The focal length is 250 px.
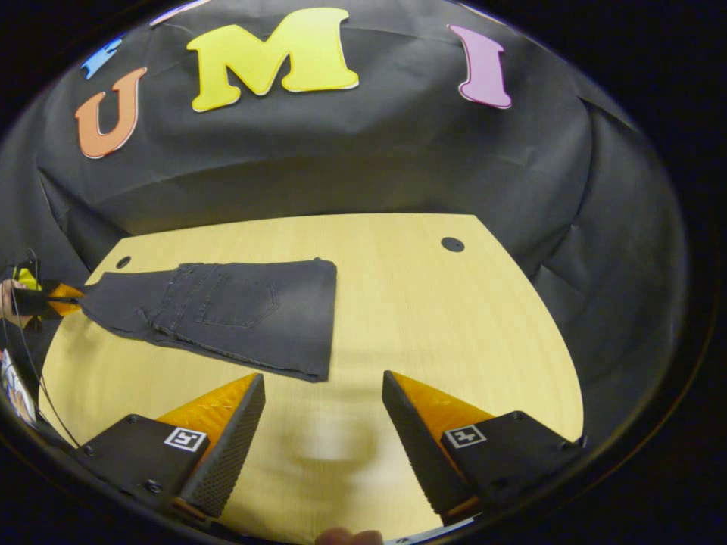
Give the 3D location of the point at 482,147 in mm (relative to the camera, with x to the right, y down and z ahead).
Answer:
(320, -356, 496)

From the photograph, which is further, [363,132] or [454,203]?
[454,203]

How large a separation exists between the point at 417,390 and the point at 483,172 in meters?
0.638

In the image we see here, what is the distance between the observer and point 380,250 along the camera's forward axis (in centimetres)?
52.0

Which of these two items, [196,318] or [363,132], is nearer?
[196,318]

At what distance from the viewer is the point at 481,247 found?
1.774 feet

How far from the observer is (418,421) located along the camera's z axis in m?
0.092

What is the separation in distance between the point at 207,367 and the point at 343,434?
8.92 inches

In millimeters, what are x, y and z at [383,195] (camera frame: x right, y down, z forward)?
(57, -224, 601)

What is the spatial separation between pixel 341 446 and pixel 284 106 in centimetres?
70.1

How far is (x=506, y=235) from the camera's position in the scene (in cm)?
69.4

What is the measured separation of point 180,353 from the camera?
0.289m

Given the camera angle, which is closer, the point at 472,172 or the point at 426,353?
the point at 426,353

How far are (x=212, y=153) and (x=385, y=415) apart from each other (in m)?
0.694

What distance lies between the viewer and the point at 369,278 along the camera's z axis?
456mm

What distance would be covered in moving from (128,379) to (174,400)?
118 mm

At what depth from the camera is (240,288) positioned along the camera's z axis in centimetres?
36.2

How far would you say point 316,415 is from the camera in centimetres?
25.6

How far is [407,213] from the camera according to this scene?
2.121 ft

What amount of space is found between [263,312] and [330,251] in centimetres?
22.7

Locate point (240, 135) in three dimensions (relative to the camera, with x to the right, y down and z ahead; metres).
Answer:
(-0.269, -0.373, 0.431)
